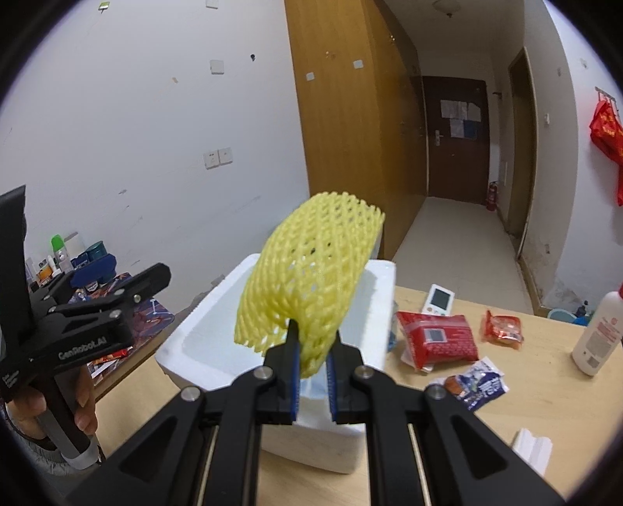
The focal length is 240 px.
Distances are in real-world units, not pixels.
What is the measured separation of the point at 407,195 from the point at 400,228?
1.259 ft

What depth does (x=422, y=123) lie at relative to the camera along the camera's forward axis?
2.623 metres

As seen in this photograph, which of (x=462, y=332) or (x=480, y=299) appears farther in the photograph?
(x=480, y=299)

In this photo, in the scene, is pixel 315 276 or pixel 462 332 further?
pixel 462 332

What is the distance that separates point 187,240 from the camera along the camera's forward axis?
1.021 metres

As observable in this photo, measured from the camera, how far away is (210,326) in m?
0.200

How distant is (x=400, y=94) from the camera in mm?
1587

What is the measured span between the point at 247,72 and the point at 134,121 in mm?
742

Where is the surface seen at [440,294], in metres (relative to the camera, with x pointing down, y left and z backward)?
(0.054, -0.233, -0.387)

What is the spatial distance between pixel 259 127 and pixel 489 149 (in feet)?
11.128

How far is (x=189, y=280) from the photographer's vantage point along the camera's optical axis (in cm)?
106.8

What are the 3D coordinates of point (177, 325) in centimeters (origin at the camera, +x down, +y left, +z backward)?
(14.2, 31.8, -48.6)

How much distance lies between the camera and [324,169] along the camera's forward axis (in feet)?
5.284

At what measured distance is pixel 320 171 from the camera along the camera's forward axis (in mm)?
1642

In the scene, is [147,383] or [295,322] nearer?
[295,322]

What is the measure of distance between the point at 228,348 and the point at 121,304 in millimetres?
97

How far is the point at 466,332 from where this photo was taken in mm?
274

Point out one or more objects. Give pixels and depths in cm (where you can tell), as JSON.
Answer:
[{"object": "screen", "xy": [440, 299], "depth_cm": 37.6}, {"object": "yellow foam fruit net", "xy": [308, 280]}, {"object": "red snack packet", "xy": [436, 338], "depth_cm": 26.2}, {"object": "open box", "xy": [183, 342], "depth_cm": 17.2}, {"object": "smaller orange-red packet", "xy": [502, 327], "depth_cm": 28.3}, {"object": "white pump bottle", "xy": [596, 334]}]
